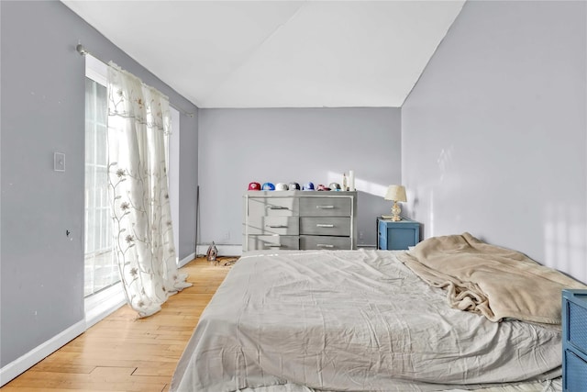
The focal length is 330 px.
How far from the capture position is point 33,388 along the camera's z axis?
5.61 ft

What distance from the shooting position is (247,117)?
4.86 metres

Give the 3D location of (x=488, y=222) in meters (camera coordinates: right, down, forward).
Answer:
(1.40, 0.19, 2.36)

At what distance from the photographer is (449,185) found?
9.88ft

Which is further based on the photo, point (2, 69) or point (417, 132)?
point (417, 132)

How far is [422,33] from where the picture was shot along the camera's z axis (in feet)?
10.7

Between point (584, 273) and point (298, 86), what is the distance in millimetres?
3521

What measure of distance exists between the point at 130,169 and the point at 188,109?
2056 mm

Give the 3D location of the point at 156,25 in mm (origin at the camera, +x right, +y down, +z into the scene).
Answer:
(-1094, -1361, 2623)

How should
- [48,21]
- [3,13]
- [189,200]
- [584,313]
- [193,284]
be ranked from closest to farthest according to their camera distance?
[584,313] < [3,13] < [48,21] < [193,284] < [189,200]

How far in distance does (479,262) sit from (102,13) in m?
2.93

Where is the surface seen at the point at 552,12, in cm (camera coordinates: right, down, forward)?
(134, -95, 170)

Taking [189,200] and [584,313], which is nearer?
[584,313]

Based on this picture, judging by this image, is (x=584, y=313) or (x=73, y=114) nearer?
(x=584, y=313)

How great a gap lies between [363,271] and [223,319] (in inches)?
41.2

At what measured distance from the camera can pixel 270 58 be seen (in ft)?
12.6

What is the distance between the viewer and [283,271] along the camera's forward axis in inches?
77.8

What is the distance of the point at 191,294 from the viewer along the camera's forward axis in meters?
3.24

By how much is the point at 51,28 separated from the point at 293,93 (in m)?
2.83

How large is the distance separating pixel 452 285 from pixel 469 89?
1764 millimetres

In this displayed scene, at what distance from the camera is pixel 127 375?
1.84 m

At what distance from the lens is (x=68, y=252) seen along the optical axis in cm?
223

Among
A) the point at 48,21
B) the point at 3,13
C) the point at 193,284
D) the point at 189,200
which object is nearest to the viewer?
the point at 3,13
